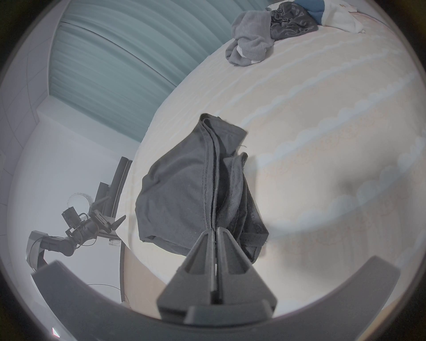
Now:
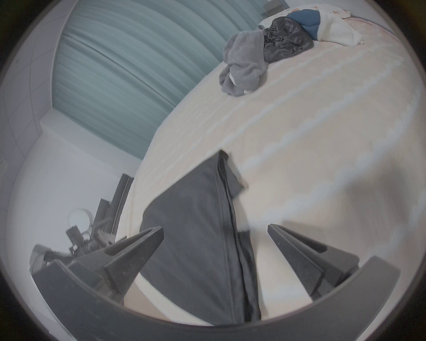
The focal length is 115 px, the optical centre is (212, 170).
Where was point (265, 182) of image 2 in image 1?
[276, 124]
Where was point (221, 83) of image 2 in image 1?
[228, 57]
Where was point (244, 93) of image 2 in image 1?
[251, 63]
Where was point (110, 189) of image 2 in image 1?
[109, 173]
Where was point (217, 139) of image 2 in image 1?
[225, 100]
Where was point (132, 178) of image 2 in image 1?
[131, 161]
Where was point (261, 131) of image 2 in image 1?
[269, 88]
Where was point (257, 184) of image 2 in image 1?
[268, 126]
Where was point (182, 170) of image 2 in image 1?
[188, 133]
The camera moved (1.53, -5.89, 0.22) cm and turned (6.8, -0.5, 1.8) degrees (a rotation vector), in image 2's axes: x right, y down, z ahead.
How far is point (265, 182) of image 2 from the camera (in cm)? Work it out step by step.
Match in image 1: (276, 124)
Lens distortion: too large to triangulate
Depth ≈ 12.9 cm
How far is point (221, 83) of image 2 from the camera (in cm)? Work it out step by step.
Match in image 1: (228, 57)
Lens distortion: too large to triangulate
Depth ≈ 35.2 cm
